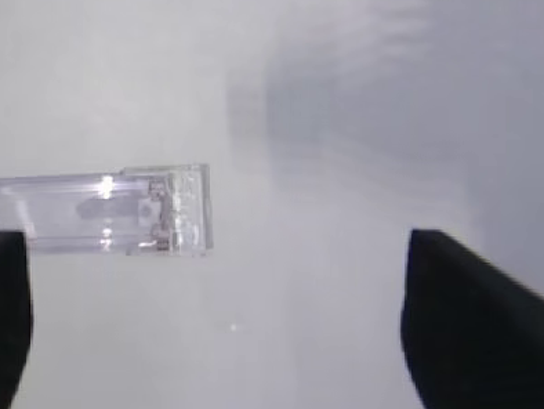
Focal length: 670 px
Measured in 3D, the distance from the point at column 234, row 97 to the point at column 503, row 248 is 13.0 cm.
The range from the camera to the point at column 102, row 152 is 28.9 cm.
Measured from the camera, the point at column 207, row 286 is 30.5 cm away.
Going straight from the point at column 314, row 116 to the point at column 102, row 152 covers 9.3 cm.
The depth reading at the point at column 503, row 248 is 29.9 cm.
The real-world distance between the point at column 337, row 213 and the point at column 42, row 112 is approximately 13.5 cm.
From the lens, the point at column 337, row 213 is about 29.6 cm away.
